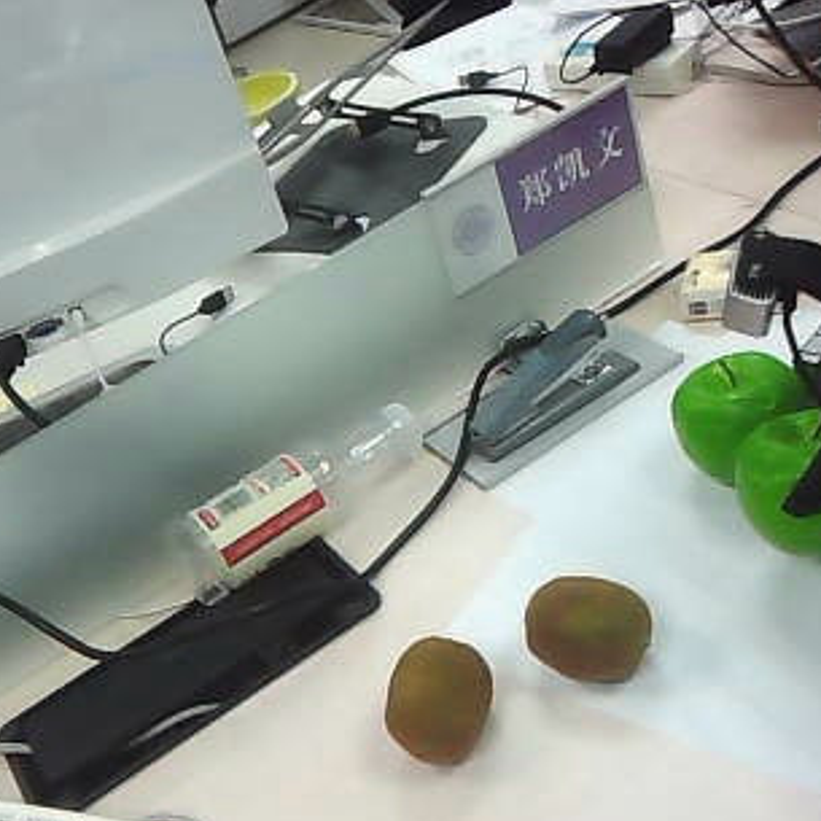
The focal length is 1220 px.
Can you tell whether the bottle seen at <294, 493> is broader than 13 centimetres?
No.
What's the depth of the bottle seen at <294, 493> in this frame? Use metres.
About 0.848 metres.
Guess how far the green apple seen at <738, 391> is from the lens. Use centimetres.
About 74.6 centimetres.
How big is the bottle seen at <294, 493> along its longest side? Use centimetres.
About 19.4 centimetres.
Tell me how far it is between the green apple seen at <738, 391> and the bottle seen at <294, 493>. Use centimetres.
About 29.6 centimetres.
